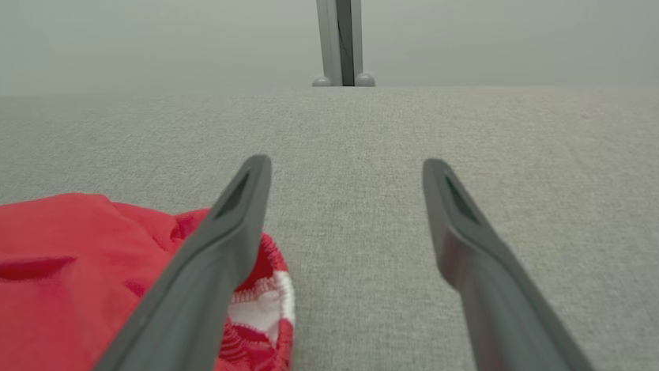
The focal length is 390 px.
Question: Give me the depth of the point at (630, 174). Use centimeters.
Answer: Around 24.6 cm.

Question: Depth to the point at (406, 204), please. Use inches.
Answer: The depth is 9.5 in.

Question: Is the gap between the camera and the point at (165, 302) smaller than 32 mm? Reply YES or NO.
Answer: NO

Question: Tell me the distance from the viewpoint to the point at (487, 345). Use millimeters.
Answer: I'd say 71 mm.

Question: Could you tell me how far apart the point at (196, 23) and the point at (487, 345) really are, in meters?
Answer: approx 0.761 m

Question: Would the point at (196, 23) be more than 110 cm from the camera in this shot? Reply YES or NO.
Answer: NO

